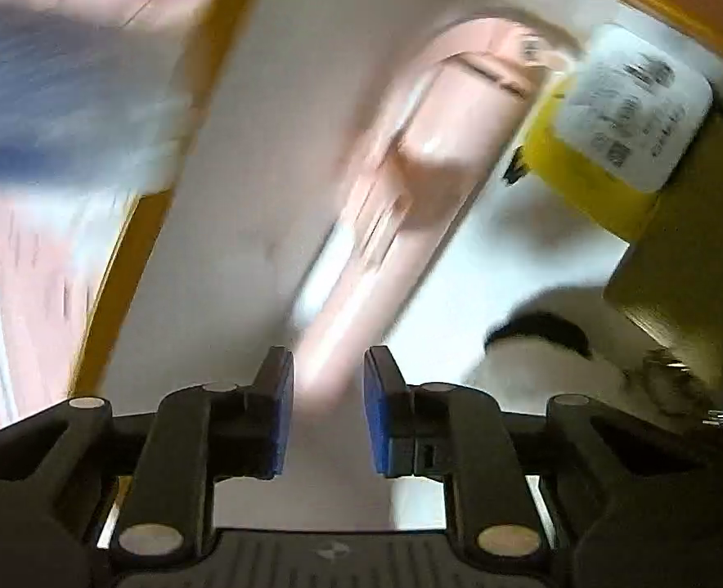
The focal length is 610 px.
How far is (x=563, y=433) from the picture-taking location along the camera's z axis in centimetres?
8.9

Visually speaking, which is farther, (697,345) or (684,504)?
(697,345)

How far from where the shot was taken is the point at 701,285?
0.352ft

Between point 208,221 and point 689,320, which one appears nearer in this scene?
point 689,320

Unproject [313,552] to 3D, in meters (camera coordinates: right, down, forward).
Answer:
(-0.005, 0.028, 0.061)

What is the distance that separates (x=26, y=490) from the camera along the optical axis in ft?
0.21

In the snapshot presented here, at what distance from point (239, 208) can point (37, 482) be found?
0.10 m

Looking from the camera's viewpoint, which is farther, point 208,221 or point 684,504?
point 208,221

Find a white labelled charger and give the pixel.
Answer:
(632, 114)

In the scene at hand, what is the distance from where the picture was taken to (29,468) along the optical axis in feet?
0.26

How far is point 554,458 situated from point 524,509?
0.02m

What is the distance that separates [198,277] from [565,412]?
10.8cm

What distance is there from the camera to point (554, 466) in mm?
90

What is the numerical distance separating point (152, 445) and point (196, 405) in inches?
0.64

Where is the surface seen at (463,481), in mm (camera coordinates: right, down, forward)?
(13, 25, 77)

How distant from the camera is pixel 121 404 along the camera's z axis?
0.18 m

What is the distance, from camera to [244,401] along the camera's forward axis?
4.31 inches

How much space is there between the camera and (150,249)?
14.8cm
